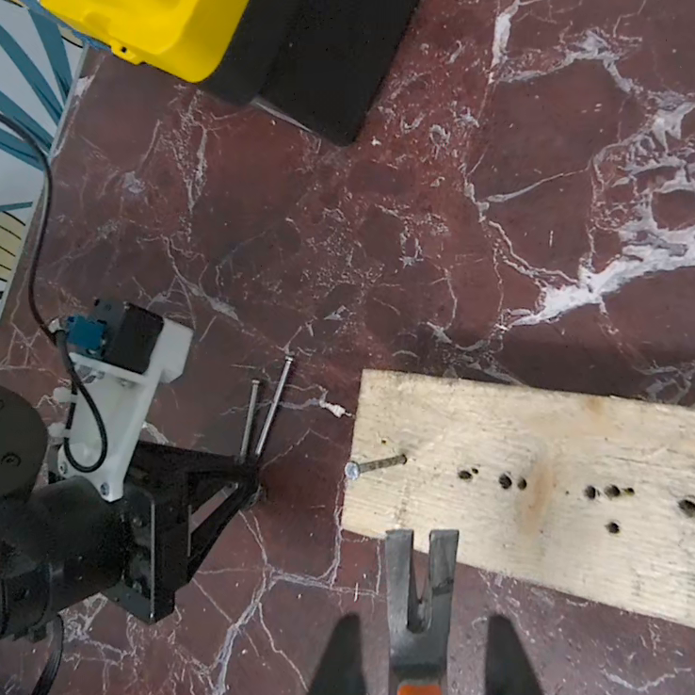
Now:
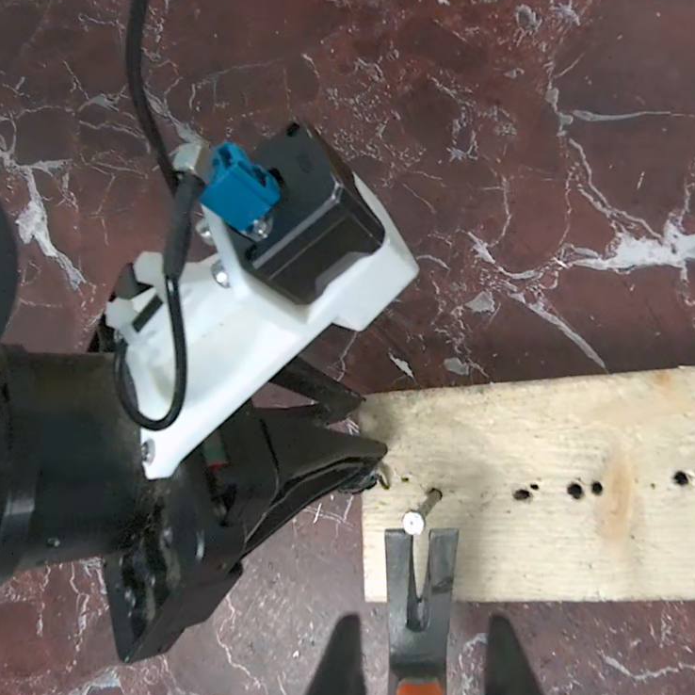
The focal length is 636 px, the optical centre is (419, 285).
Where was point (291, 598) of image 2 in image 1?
hidden
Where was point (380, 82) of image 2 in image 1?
[343, 221]
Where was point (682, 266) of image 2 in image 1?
[600, 302]
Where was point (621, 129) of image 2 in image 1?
[527, 200]
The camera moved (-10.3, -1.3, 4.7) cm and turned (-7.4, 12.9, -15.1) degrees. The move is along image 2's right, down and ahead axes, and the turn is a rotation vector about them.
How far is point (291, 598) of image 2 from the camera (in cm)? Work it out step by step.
Match in image 1: hidden, so can't triangulate
Depth ≈ 30.8 cm
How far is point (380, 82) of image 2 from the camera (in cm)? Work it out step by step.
Match in image 1: (343, 221)
Lens distortion: small, but non-square pixels can throw off triangulation
Depth ≈ 35.0 cm
